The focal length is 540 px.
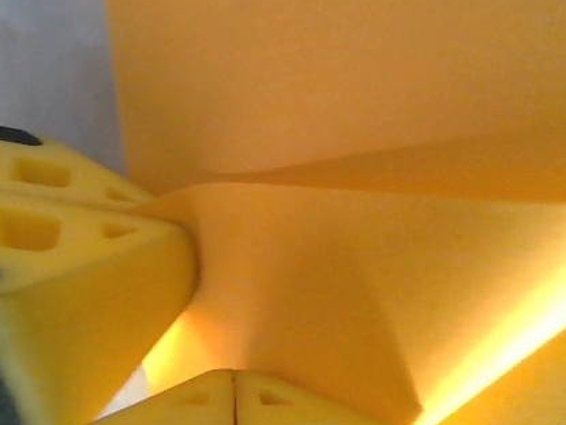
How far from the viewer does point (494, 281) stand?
66 mm

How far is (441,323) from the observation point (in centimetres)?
7.1

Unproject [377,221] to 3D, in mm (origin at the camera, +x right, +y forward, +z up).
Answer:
(13, 75, -1)

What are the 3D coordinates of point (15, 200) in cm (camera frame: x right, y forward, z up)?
(-4.2, 8.1, 0.2)

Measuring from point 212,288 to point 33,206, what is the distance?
0.034 metres

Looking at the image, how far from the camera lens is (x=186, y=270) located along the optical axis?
0.311 feet

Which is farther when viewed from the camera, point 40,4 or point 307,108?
point 40,4

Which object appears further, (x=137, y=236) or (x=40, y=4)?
(x=40, y=4)

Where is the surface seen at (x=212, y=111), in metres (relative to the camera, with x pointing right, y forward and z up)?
(-0.012, 0.091, 0.017)

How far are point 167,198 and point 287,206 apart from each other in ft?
0.080

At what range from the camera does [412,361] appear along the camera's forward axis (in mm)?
75

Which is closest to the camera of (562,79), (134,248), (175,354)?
(562,79)

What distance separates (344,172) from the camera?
7.8 cm

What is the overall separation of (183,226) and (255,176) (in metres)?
0.017

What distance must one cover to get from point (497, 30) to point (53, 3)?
94 mm

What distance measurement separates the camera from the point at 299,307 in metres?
0.085

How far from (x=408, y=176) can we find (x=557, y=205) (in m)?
0.018

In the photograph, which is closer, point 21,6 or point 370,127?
point 370,127

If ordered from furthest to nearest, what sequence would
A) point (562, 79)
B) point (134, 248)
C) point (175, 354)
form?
point (175, 354) > point (134, 248) > point (562, 79)

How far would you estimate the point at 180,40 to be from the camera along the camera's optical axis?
3.65 inches

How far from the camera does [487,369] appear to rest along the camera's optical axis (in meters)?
0.070

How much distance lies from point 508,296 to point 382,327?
0.059 ft

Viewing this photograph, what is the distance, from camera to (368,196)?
2.96 inches
